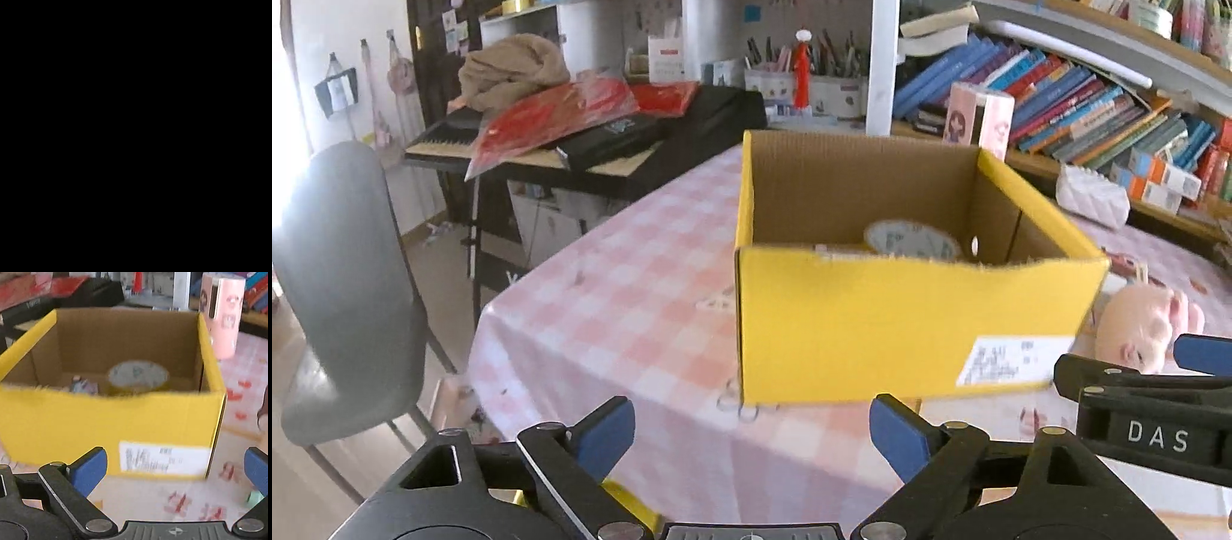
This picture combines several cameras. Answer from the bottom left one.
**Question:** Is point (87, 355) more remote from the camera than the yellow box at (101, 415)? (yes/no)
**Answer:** yes

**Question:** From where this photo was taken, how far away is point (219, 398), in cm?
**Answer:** 19.4 centimetres from the camera.

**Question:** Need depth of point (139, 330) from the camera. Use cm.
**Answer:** Somewhere near 38.0 centimetres.

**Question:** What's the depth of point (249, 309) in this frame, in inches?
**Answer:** It's 24.2 inches away.

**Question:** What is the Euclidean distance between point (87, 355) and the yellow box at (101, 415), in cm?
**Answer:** They're about 22.6 centimetres apart.

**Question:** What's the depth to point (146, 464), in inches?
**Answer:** It's about 10.0 inches away.

